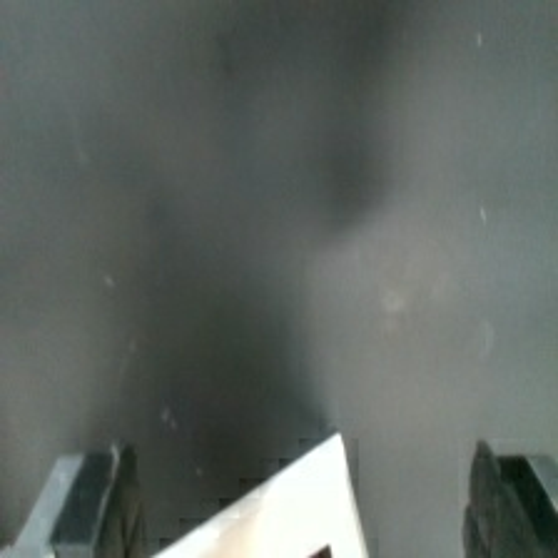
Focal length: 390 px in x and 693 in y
Straight-line distance, the surface at <11, 61> to the surface at <11, 447>: 6.1 centimetres.
Measured in 3D, the distance from the surface at <382, 325> to the surface at <349, 70> is 4.4 centimetres.
Weighing the surface at <11, 61> against the surface at <282, 424> for camera distance, the nearer is the surface at <11, 61>.
